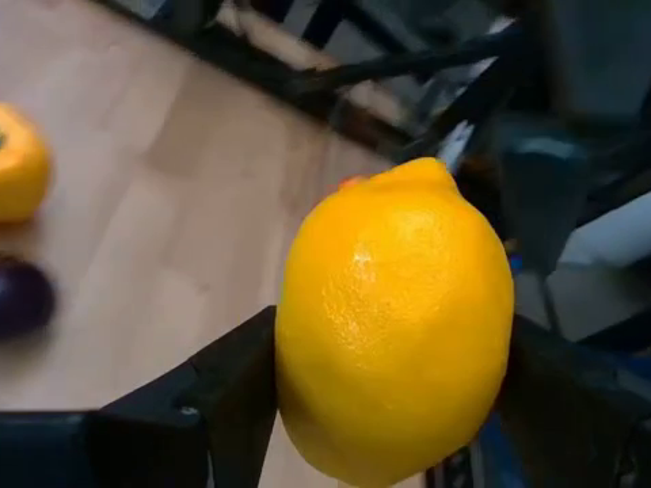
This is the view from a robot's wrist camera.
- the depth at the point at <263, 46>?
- It's roughly 23.4 inches from the lens.
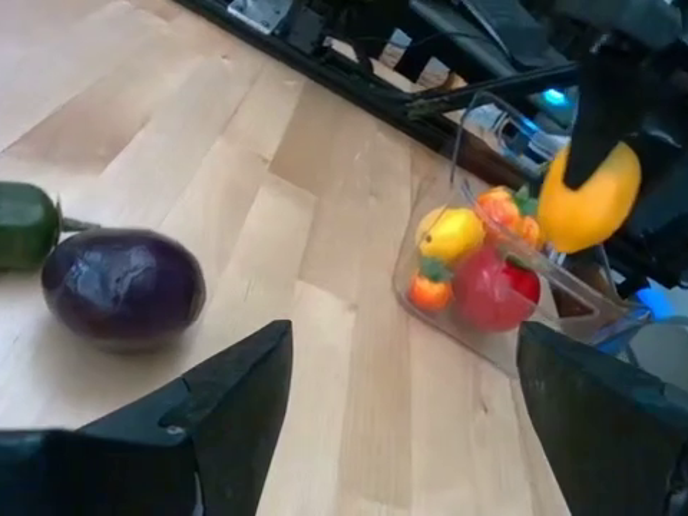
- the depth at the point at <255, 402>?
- It's roughly 3.2 inches from the lens.
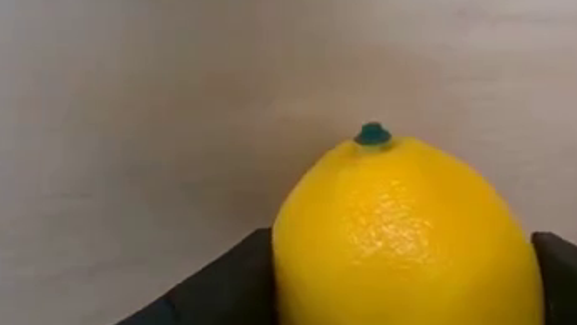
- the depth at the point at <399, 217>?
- It's roughly 3.3 inches from the lens.
